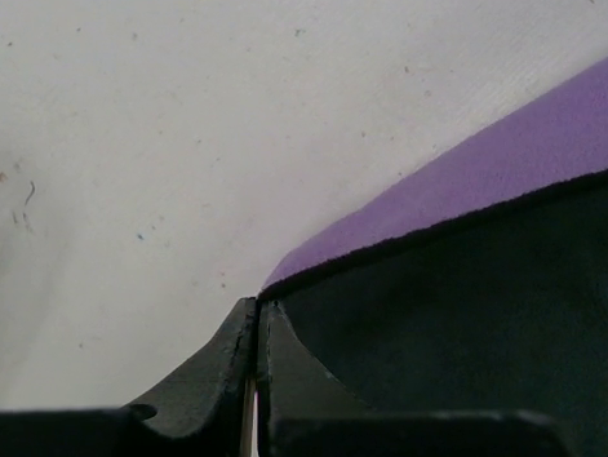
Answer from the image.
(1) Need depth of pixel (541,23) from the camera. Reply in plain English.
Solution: The estimated depth of pixel (541,23) from the camera is 273 millimetres.
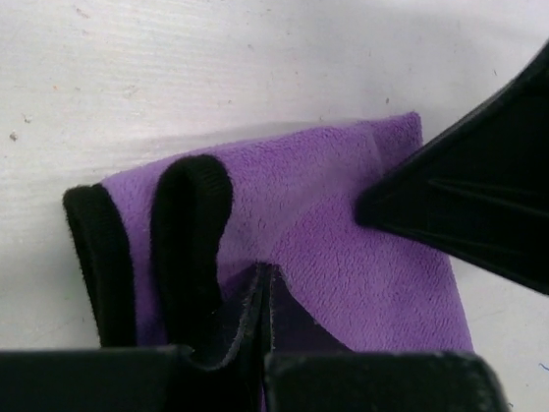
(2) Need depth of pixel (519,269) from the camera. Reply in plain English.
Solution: The estimated depth of pixel (519,269) from the camera is 118 millimetres.
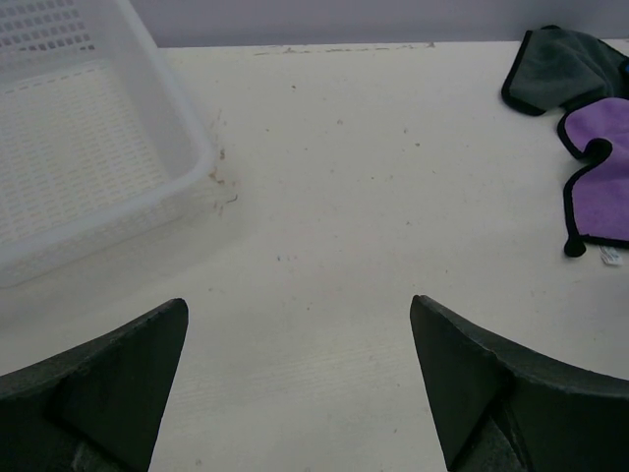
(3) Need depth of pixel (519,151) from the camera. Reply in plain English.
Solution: The estimated depth of pixel (519,151) from the camera is 527 millimetres.
